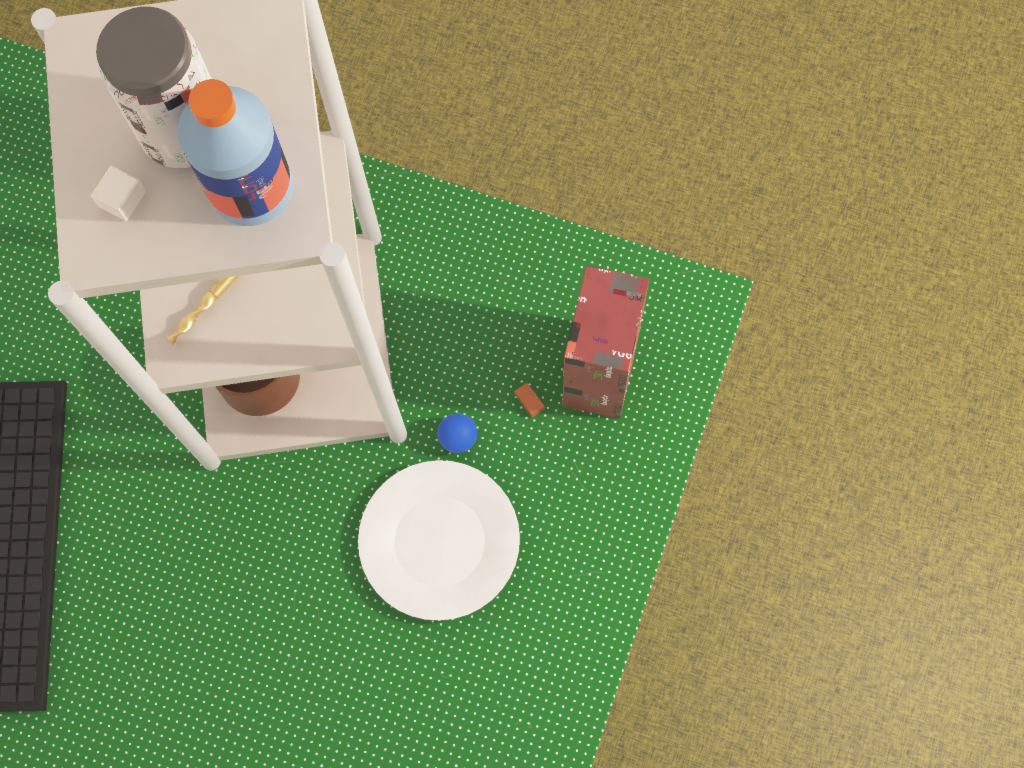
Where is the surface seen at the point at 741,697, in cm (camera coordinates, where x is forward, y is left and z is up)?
(240.0, -35.9, -49.0)

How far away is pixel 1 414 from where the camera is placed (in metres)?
1.687

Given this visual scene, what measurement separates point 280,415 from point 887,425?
1209 mm

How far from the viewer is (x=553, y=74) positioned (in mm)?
2711

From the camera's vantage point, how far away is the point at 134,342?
1723 millimetres

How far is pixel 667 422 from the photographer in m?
1.684

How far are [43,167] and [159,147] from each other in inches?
27.71

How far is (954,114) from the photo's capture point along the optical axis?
8.770ft

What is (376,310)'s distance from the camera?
5.612 ft

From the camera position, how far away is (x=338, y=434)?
1.671 meters

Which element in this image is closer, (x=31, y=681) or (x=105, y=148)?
(x=105, y=148)

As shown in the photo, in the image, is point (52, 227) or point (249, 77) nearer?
point (249, 77)

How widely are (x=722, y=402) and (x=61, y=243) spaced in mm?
1536

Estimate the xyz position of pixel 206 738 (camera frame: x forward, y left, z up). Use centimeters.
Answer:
(159.9, 31.8, -36.9)

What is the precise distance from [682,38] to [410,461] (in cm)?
132.5

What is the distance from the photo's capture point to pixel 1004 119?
2.669 meters

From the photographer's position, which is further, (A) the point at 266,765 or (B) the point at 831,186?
(B) the point at 831,186
